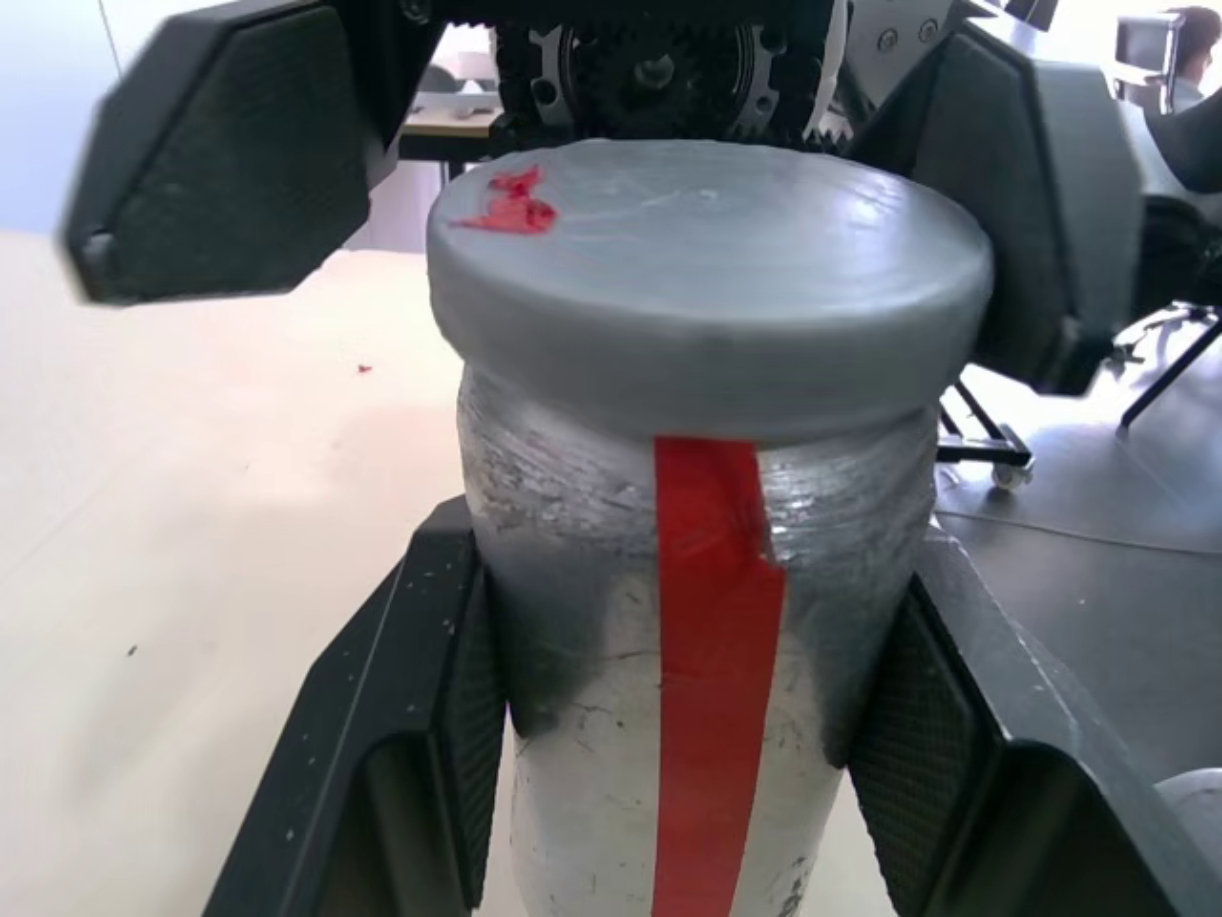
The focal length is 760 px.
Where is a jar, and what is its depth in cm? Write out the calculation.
Position in the image: (697, 744)
Edges: (474, 529), (923, 529)
Span in pixels = 923 - 474 = 449 px
Real span ~ 4.0 cm
Distance from the camera = focal length * real span / span in pixels = 760 * 4.0 / 449 = 6.8 cm
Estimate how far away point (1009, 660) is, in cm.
6.2
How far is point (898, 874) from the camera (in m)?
0.070
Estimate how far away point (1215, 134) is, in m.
0.254
